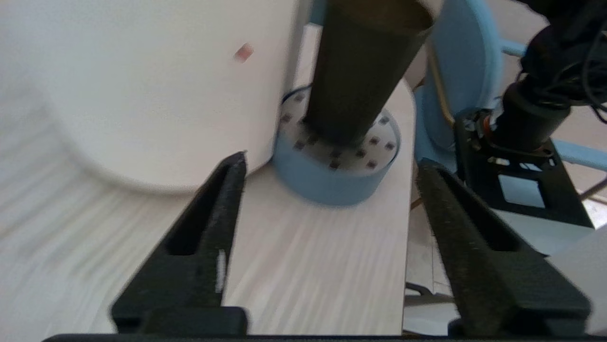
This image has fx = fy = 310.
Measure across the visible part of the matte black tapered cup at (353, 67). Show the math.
Physical size ≈ 6.2 cm
Endpoints: (317, 60), (401, 77)
Size in the image = √((401 - 317)² + (77 - 60)²) = 86 px
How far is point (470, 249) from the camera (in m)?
0.087
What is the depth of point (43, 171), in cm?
27.2
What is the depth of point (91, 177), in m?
0.275
